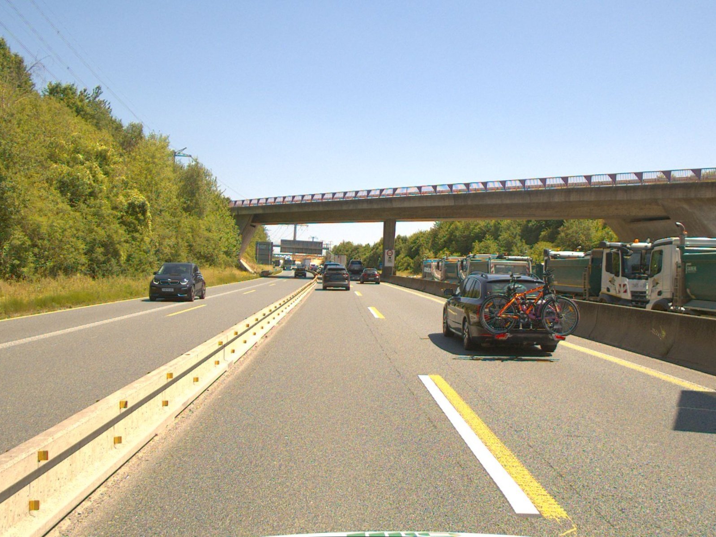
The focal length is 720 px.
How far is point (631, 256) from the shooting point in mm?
24509

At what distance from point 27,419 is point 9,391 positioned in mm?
1780

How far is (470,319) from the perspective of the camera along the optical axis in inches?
544

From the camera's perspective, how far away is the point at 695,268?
65.4ft

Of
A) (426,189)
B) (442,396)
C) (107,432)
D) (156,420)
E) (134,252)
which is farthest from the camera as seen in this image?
(426,189)

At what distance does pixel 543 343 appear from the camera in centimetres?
1179

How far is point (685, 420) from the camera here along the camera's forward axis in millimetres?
7418

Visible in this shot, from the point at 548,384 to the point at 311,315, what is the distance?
13830 millimetres

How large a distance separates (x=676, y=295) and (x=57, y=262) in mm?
25871

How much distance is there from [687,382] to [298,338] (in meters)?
7.96

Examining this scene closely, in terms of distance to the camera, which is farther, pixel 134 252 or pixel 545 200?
pixel 545 200

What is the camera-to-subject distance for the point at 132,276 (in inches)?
1604

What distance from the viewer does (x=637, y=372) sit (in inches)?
433

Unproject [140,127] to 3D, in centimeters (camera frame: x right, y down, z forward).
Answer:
(-2351, -1459, 7845)

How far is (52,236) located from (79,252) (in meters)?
1.50

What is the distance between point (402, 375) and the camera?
10.4 meters

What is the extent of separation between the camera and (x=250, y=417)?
24.3ft

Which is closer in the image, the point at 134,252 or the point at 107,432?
the point at 107,432

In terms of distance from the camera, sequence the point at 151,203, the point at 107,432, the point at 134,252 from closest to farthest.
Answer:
the point at 107,432, the point at 134,252, the point at 151,203

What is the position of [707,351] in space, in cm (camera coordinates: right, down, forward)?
(579, 131, 1192)

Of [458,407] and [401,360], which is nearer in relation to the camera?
[458,407]

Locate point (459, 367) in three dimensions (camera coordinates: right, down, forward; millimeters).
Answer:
(1577, 1469, 11233)

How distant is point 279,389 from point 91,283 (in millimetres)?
25866
